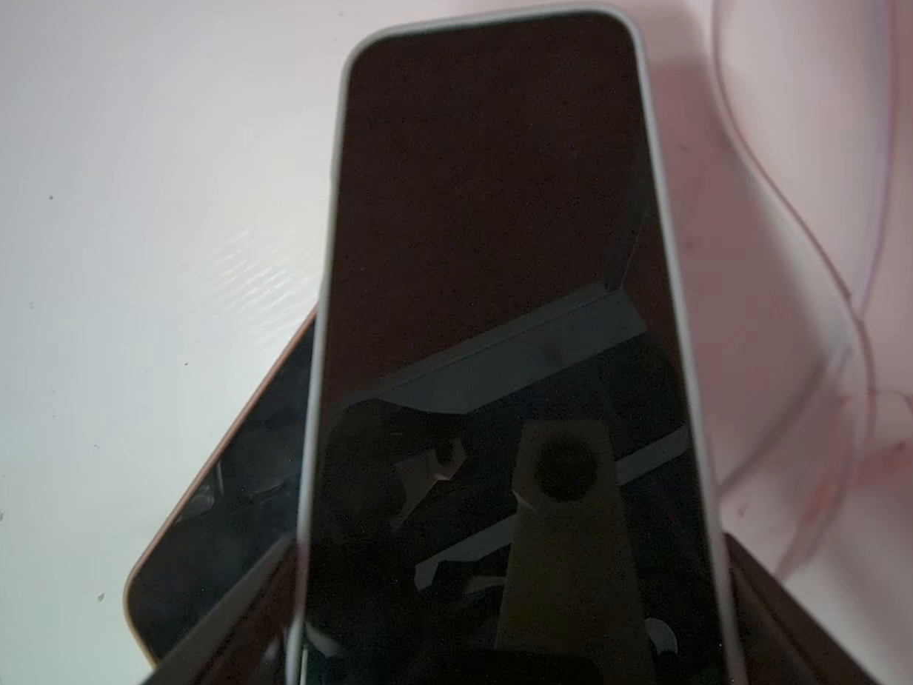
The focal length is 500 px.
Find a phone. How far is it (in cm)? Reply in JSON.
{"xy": [516, 596], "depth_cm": 8.8}
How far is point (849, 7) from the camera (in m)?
0.152
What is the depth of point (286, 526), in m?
0.159
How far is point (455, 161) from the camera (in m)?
0.124
